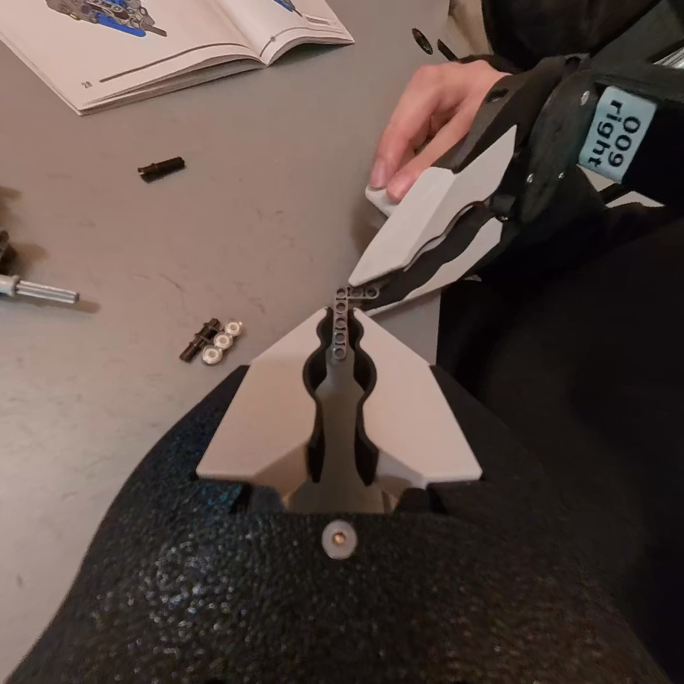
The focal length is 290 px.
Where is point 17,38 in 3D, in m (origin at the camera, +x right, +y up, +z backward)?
(-0.142, 0.133, -0.126)

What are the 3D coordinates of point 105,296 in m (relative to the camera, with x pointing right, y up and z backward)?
(-0.100, 0.019, -0.121)

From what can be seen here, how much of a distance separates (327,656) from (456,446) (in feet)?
0.15

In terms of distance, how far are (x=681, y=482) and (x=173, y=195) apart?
11.75 inches

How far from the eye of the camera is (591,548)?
0.509ft

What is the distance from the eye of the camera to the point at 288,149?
197mm

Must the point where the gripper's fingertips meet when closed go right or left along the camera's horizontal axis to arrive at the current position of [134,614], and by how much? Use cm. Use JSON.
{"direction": "left", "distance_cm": 3.0}

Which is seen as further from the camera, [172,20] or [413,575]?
[172,20]

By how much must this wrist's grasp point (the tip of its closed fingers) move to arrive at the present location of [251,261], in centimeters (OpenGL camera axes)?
(-5.1, 3.1, -0.9)

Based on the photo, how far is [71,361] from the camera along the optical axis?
11.0cm

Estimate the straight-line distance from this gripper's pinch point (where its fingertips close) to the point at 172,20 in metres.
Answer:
0.19

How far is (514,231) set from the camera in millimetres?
188

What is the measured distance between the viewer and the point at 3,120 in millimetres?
118

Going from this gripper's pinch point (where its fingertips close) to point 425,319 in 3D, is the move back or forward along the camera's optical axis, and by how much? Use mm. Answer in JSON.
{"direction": "forward", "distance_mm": 75}

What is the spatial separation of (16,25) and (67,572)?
225 mm

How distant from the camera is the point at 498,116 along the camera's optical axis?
12.2 cm

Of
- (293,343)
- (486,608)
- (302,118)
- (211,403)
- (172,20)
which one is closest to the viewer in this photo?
(486,608)

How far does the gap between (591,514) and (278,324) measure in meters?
0.20

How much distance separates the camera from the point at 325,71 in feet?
0.79

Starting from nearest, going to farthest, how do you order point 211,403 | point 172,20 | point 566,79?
1. point 211,403
2. point 566,79
3. point 172,20

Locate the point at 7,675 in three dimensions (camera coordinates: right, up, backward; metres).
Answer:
(-0.098, -0.098, -0.084)

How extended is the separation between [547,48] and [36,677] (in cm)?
112.7

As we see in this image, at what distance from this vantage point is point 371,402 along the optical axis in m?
0.08

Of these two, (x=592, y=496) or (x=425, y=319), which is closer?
(x=592, y=496)

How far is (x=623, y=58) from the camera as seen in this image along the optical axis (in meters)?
0.68

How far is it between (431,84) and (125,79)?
158 millimetres
